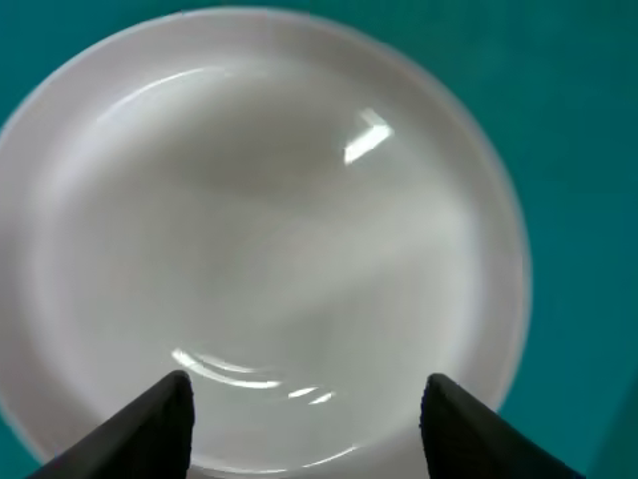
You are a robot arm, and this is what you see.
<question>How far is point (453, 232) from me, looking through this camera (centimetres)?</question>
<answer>Approximately 16.1 cm</answer>
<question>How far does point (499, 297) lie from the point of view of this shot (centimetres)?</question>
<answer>Approximately 16.6 cm</answer>
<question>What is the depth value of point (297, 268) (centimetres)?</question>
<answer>Approximately 16.2 cm</answer>
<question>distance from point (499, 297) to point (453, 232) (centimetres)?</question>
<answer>Approximately 3.2 cm</answer>
